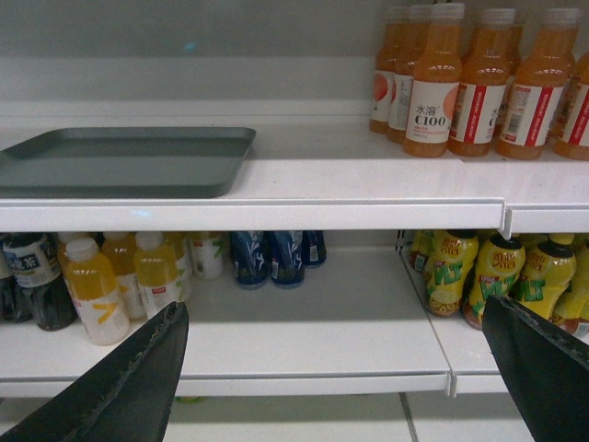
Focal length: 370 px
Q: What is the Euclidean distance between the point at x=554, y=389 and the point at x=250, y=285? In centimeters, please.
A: About 68.0 cm.
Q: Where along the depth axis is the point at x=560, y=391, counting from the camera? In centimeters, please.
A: Roughly 7.5 cm from the viewpoint.
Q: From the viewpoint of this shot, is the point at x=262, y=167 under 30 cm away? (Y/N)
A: N
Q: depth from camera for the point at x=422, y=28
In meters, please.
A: It's roughly 0.532 m from the lens.
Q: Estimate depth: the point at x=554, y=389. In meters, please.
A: Estimated at 0.076 m.
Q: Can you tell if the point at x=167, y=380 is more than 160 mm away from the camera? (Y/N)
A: N
